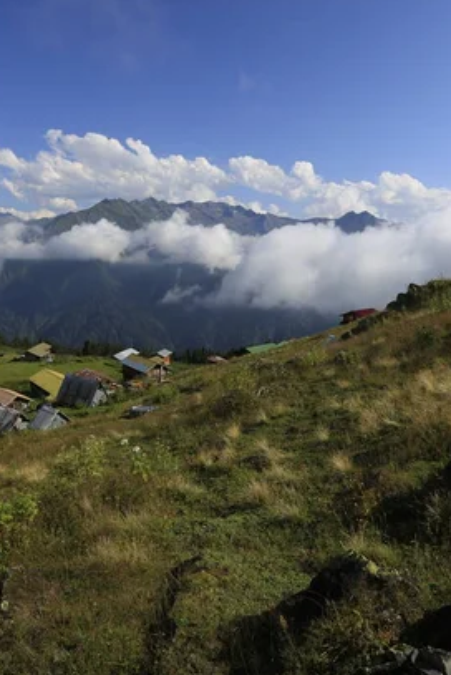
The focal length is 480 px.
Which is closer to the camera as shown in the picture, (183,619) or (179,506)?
(183,619)

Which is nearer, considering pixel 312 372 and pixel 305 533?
pixel 305 533

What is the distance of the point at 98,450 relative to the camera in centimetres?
1392

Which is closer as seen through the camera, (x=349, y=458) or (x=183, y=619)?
(x=183, y=619)

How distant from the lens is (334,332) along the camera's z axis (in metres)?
45.2

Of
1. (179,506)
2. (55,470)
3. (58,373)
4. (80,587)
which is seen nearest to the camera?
(80,587)

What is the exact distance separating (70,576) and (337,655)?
4.33 meters

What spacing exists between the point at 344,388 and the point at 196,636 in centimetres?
1127

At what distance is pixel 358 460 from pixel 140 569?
16.9 ft

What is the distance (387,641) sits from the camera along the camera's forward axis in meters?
5.08

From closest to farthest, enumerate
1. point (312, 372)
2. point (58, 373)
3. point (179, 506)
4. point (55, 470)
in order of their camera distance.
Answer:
point (179, 506) → point (55, 470) → point (312, 372) → point (58, 373)

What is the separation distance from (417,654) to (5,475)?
1490 cm

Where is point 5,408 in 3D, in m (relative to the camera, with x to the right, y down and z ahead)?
(-21.41, 6.88, 46.53)

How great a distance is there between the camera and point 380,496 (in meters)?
8.63

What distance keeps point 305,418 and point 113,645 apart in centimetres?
923

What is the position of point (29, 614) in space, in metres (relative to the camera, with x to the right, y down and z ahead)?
(-2.60, 3.63, 6.59)

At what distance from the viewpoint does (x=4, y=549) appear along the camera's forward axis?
8.65 m

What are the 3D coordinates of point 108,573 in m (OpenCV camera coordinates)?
(-1.76, 3.48, 7.45)

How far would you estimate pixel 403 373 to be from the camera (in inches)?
627

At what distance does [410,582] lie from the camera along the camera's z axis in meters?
5.99

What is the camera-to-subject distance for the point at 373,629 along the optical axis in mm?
5281

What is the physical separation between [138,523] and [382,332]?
17.9 meters

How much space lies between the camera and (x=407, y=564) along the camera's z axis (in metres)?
6.78
